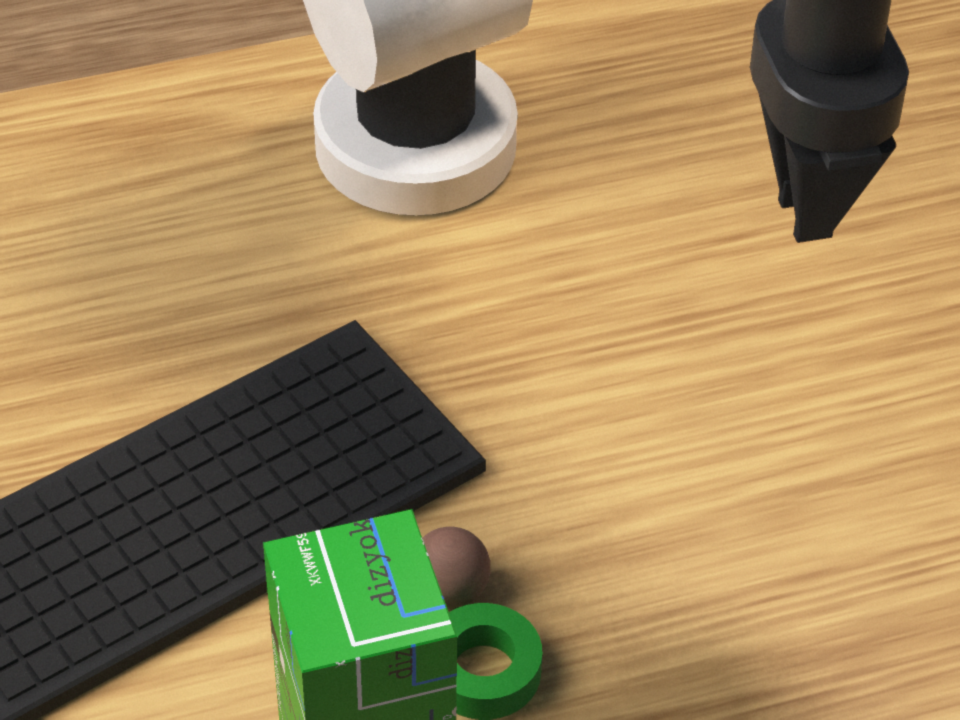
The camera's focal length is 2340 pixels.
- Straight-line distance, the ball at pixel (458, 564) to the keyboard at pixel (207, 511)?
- 15 cm
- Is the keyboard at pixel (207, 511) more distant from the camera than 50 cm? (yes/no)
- yes
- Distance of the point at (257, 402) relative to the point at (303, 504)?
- 8 cm
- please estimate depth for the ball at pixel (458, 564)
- 122 cm
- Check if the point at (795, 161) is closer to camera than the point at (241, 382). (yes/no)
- yes
